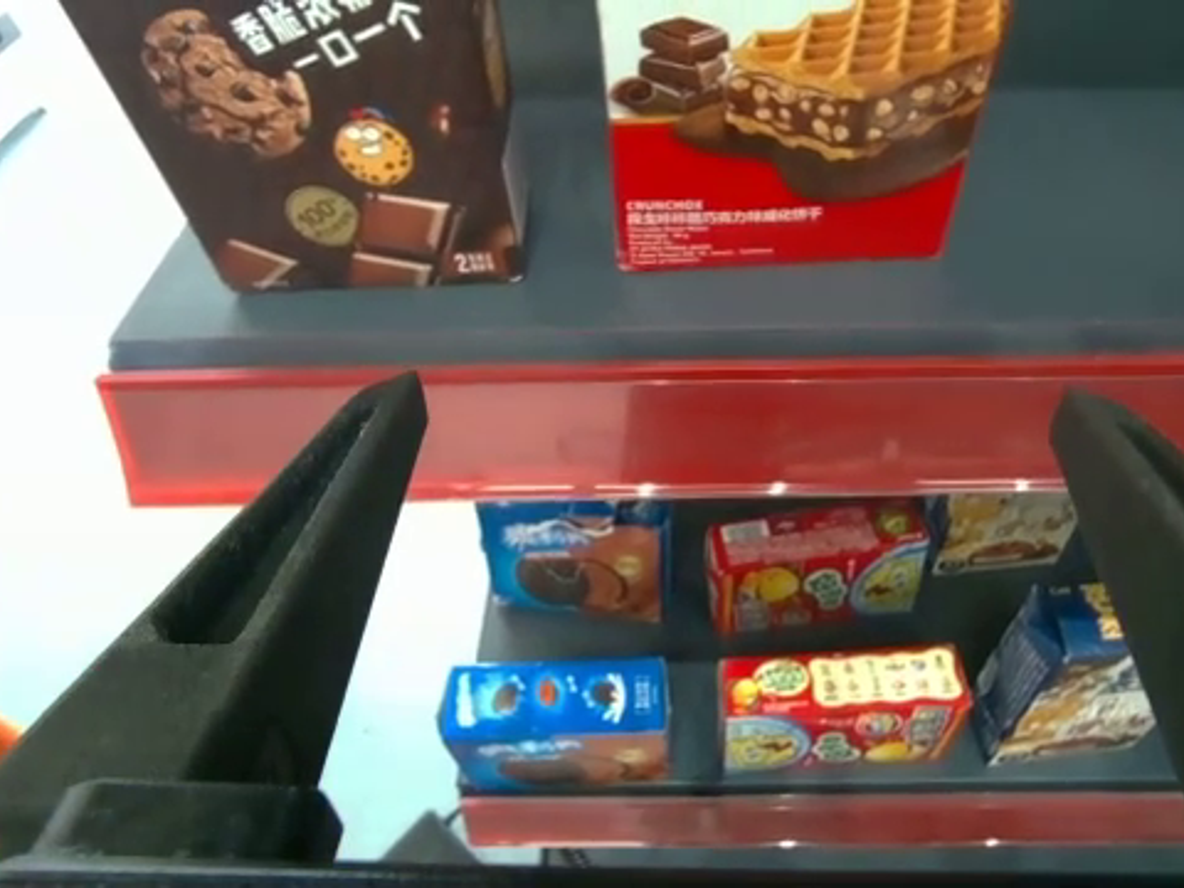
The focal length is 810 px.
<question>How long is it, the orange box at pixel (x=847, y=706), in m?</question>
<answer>0.142 m</answer>
